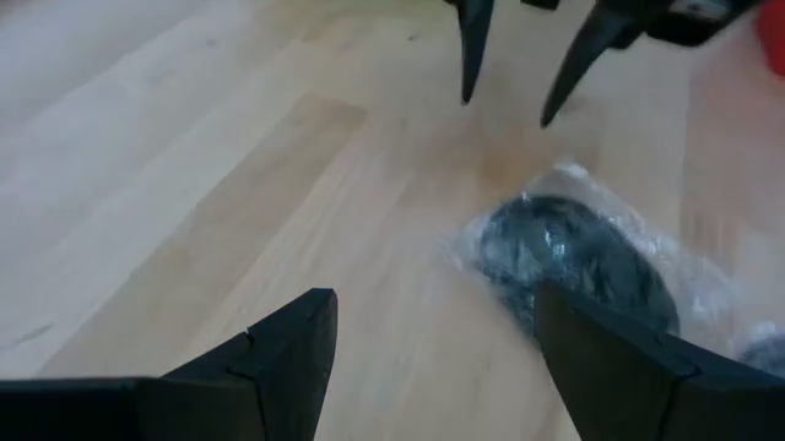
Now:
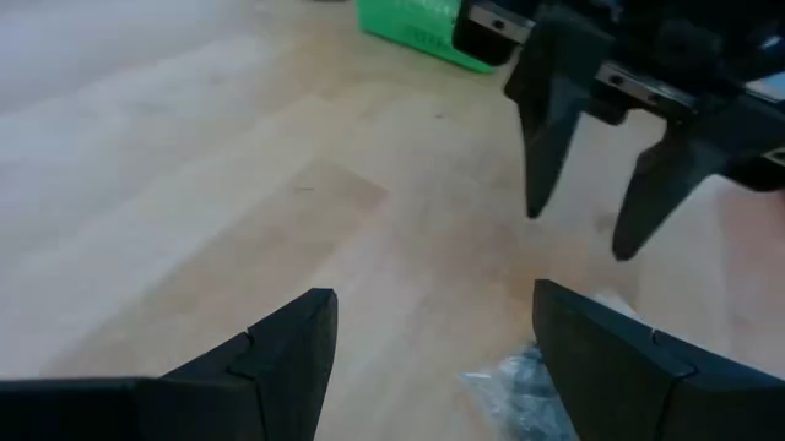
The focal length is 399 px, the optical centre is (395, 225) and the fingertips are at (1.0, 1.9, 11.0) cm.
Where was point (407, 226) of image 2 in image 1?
[386, 137]
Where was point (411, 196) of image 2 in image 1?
[388, 112]
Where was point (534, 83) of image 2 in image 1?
out of view
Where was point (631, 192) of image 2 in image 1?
[563, 68]
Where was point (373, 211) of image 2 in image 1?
[356, 130]
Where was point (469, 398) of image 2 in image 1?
[445, 254]
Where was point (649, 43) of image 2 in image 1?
out of view
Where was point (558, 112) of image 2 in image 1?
[474, 6]
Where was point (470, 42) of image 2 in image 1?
out of view
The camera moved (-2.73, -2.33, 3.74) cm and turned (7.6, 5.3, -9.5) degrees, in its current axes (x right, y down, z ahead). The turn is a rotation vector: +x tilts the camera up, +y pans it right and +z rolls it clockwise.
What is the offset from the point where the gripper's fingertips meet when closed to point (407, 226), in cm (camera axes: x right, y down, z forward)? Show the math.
Same point in image 1: (386, 137)
Lens distortion: small
Without the rotation = (386, 137) rotated by (-7.6, -5.3, 9.5) degrees = (360, 187)
Disparity in x = 360 - 407 = -47 px
Pixels from centre = 360 - 395 = -35 px
Depth = (focal length * move right - pixels from centre * move ahead) / disparity = (399 * (-2.73) - (-35) * 3.74) / (-47) = (-1089.27 - (-130.9)) / (-47) = -958.37 / (-47) = 20.4 cm
Right of the camera = (x - centre x) * depth / focal length = (407 - 395) * 20.4 / 399 = 0.6 cm
Down from the camera = (y - centre y) * depth / focal length = (226 - 225) * 20.4 / 399 = 0.1 cm
From the fingertips = (right, down, depth) - fingertips = (0.6, 0.1, 20.4) - (1.0, 1.9, 11.0) = (-0.4, -1.8, 9.4) cm
Between the fingers? no
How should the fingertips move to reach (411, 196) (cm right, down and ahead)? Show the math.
Same point in image 1: (388, 112)
Lens distortion: small
Without the rotation = (388, 112) rotated by (-7.6, -5.3, 9.5) degrees = (366, 164)
Disparity in x = 366 - 411 = -45 px
Pixels from centre = 366 - 395 = -29 px
Depth = (focal length * move right - pixels from centre * move ahead) / disparity = (399 * (-2.73) - (-29) * 3.74) / (-45) = (-1089.27 - (-108.46)) / (-45) = -980.81 / (-45) = 21.8 cm
Right of the camera = (x - centre x) * depth / focal length = (411 - 395) * 21.8 / 399 = 0.9 cm
Down from the camera = (y - centre y) * depth / focal length = (196 - 225) * 21.8 / 399 = -1.6 cm
From the fingertips = (right, down, depth) - fingertips = (0.9, -1.6, 21.8) - (1.0, 1.9, 11.0) = (-0.1, -3.5, 10.8) cm
Between the fingers? no
